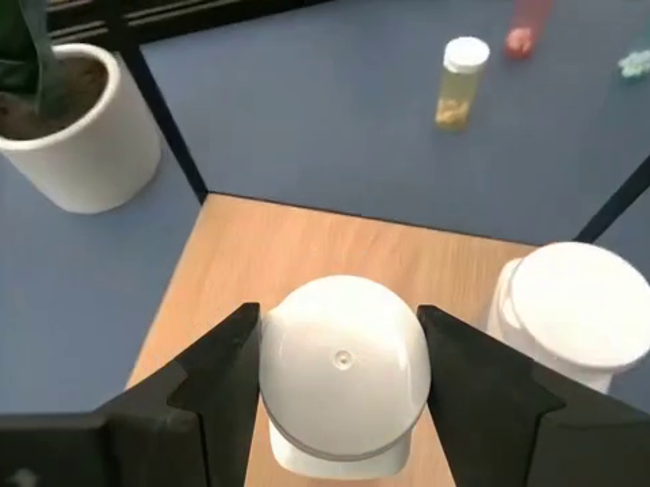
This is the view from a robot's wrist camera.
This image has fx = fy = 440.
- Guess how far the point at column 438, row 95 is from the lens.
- Maybe 34.8 centimetres.
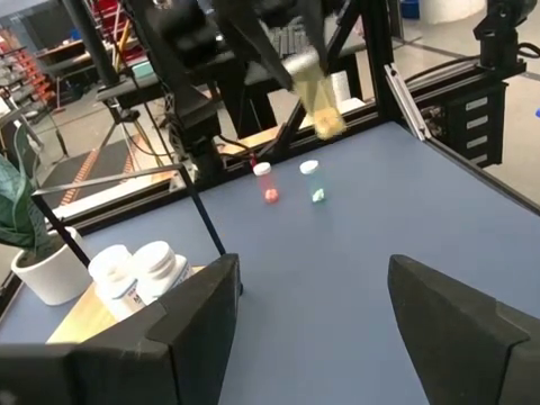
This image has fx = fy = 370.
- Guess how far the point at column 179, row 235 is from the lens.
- Maybe 60.4 centimetres.
